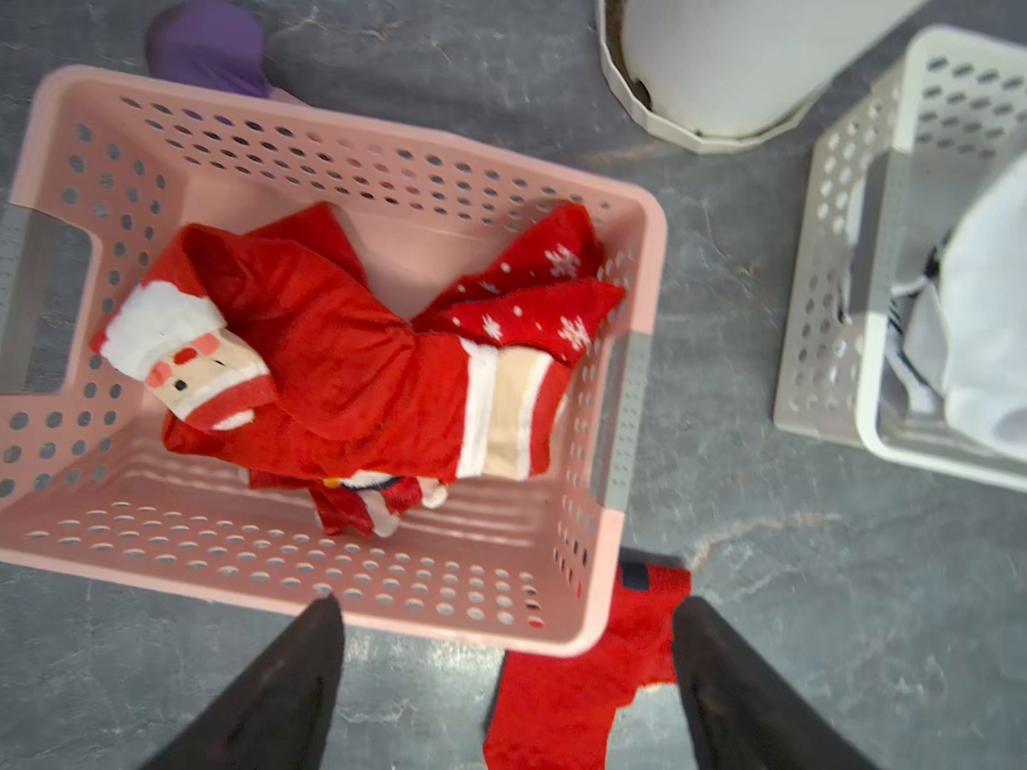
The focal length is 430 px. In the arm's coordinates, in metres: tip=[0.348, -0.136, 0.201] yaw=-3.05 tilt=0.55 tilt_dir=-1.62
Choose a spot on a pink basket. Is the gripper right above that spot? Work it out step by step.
Pink basket: pixel (277, 579)
Where the gripper would land: (475, 485)
Gap right in the image ≈ -0.097 m
Gap up in the image ≈ -0.031 m
Image right, in the arm's axes = (cos(yaw), sin(yaw)) = (cos(-3.05), sin(-3.05)) = (-0.996, -0.091)
Image up, in the arm's axes = (-sin(yaw), cos(yaw)) = (0.091, -0.996)
Move = gap right * image right + gap up * image up = -0.097 * (-0.996, -0.091) + (-0.031) * (0.091, -0.996) = (0.094, 0.040) m
Target = tip + move = (0.348, -0.136) + (0.094, 0.040) = (0.442, -0.096) m
Length of the move = sqrt(0.094^2 + 0.040^2) = 0.102 m
Lined up (within 0.02 m)? 0.102 >= 0.02, so no
